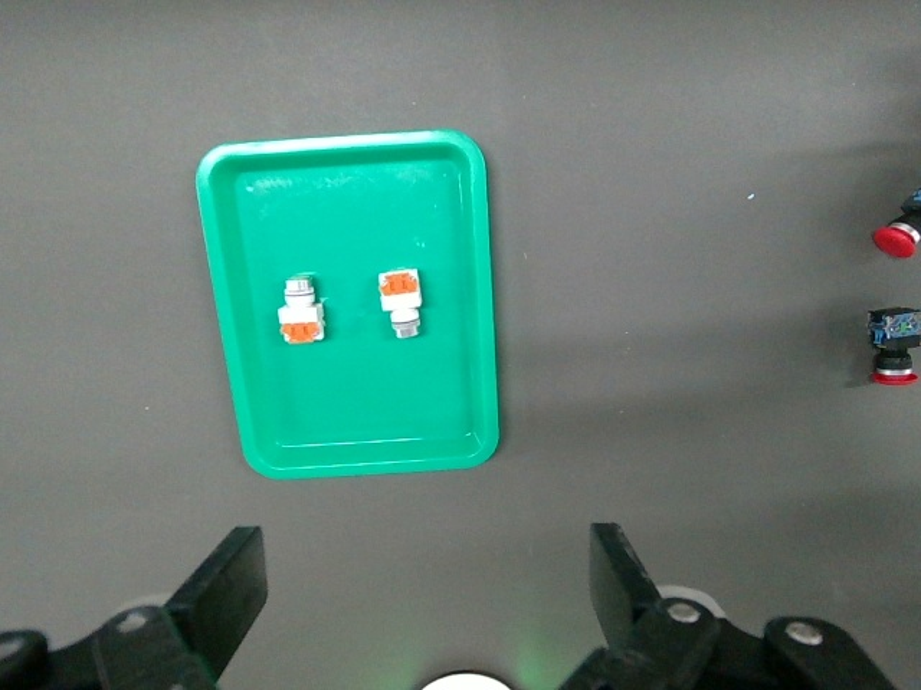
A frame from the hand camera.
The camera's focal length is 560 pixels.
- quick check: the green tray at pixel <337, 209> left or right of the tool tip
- Left, I think.
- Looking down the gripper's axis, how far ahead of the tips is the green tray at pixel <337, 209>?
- About 0.388 metres, forward only.
